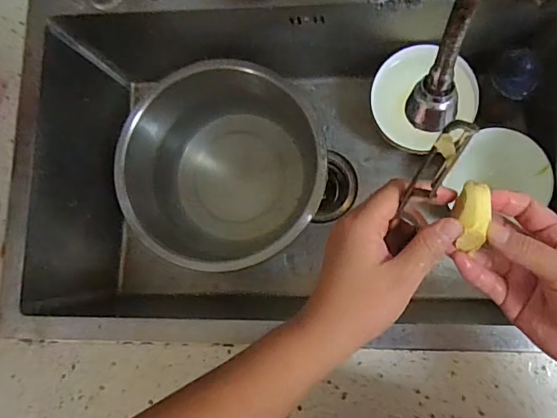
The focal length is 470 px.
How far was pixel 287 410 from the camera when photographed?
292 millimetres

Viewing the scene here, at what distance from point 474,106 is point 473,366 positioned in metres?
0.33

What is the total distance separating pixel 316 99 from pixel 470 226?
459mm

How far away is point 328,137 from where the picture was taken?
704 mm

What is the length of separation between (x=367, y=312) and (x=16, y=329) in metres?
0.45

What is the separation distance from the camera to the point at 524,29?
1.752ft

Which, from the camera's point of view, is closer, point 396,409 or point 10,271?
point 396,409

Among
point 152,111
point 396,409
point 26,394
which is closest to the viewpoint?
point 396,409

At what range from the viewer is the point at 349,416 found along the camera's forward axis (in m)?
0.48

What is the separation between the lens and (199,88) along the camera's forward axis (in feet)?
2.28

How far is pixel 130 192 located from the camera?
25.97 inches

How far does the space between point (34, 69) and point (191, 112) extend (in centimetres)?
19.9

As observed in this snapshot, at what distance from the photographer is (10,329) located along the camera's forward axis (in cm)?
56.6

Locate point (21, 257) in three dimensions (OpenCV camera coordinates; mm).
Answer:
(-286, 55, 570)

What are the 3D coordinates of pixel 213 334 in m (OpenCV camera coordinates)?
(-0.068, 0.136, 0.525)

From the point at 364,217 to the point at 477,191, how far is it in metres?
0.08

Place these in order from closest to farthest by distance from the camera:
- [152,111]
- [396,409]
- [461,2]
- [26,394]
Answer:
[461,2] < [396,409] < [26,394] < [152,111]

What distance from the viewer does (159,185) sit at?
0.70 m

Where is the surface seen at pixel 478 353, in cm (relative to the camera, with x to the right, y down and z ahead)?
(20.3, 14.6, 45.8)

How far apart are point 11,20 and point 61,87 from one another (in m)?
0.09

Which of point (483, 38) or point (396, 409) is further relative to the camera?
point (483, 38)

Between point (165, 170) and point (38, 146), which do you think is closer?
point (38, 146)

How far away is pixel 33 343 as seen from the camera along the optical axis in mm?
558
